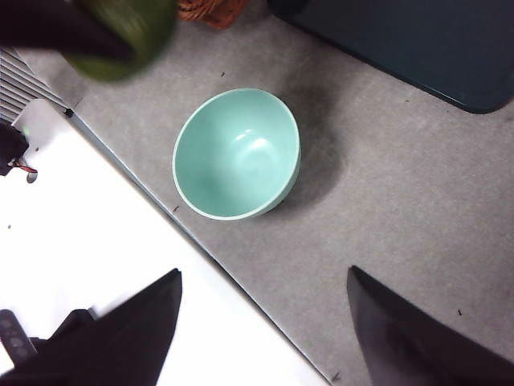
gap fingertips the avocado at x=128, y=36 ... 0.106 meters
side offset the bowl at x=237, y=155 ... 0.027 meters left
